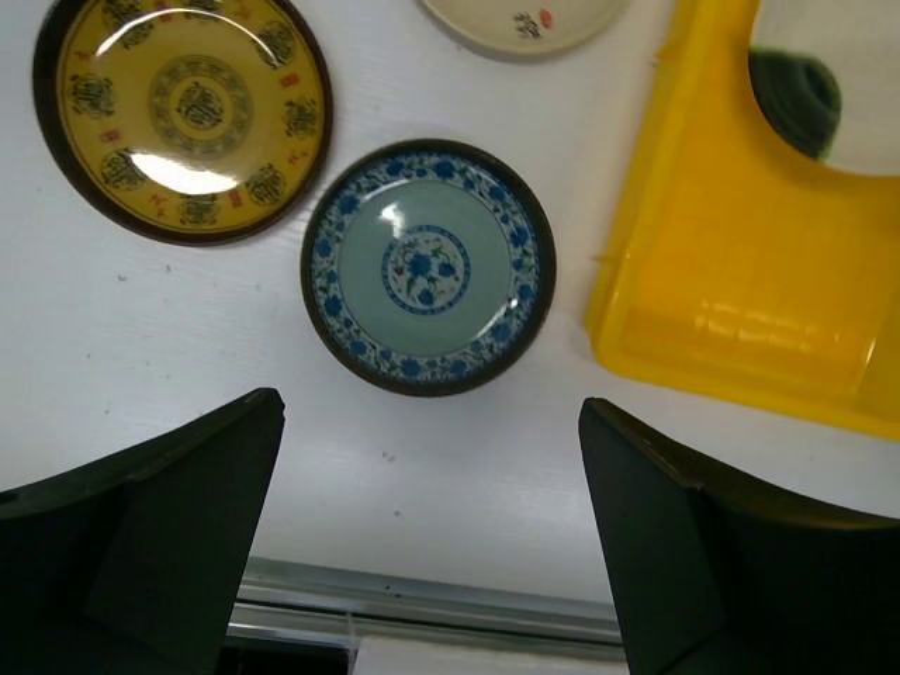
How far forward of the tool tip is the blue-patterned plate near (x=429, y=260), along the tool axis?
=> 17.0 cm
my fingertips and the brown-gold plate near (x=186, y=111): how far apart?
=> 25.3 cm
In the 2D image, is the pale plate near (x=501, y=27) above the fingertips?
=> Yes
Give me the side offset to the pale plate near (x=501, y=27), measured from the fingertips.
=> Right: 3.3 cm
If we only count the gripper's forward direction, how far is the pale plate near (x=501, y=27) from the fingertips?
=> 25.9 cm
